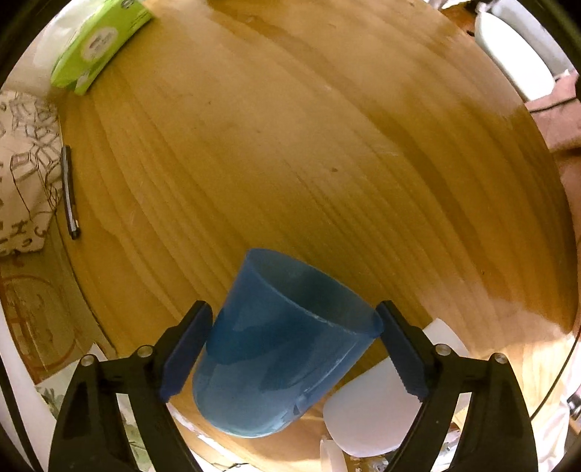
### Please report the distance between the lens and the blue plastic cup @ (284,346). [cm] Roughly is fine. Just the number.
8

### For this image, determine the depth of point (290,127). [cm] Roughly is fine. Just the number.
14

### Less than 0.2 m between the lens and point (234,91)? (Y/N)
Y

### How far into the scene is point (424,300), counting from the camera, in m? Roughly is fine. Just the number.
0.14

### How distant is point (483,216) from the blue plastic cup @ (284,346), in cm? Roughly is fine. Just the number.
17

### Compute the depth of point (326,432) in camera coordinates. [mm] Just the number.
153

